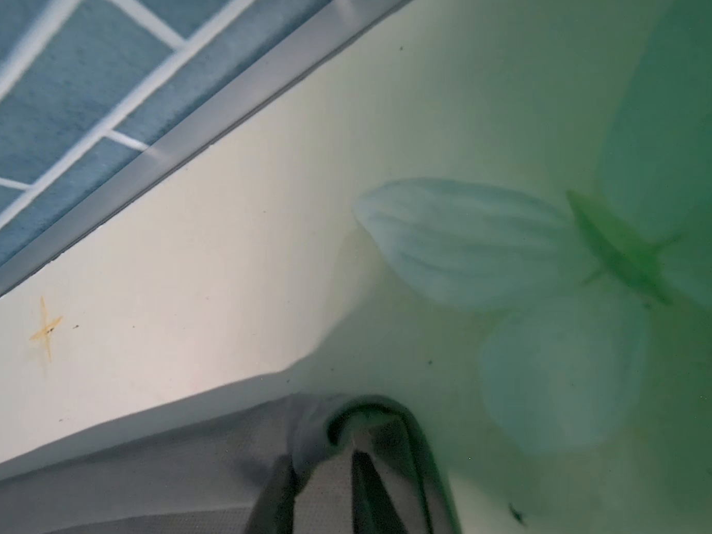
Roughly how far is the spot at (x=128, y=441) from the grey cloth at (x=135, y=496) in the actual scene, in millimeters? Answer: approx. 23 millimeters
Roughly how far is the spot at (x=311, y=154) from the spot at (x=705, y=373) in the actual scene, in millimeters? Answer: approx. 117 millimeters
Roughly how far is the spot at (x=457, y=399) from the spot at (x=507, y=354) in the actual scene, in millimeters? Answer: approx. 18 millimeters
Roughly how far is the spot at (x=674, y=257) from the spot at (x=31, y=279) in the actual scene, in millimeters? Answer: approx. 283 millimeters
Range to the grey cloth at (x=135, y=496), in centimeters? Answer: approx. 13.3 centimeters
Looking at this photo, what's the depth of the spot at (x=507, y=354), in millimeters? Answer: approx. 98 millimeters
